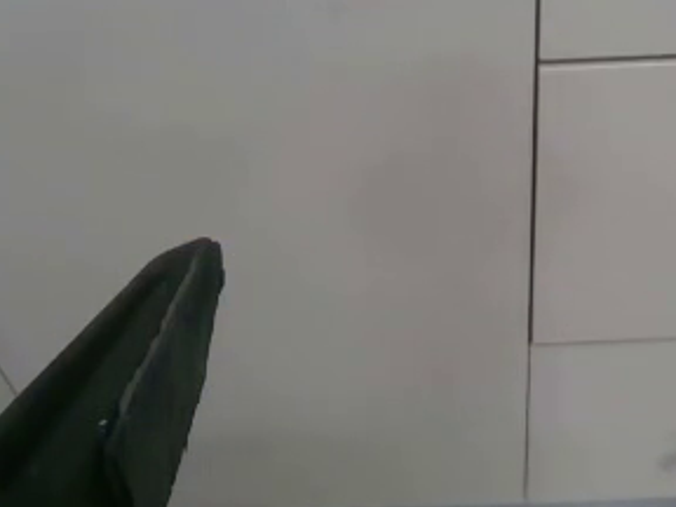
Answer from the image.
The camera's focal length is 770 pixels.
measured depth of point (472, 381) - 56.9 cm
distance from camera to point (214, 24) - 41.2 cm
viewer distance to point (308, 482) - 68.5 cm
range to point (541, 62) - 40.4 cm
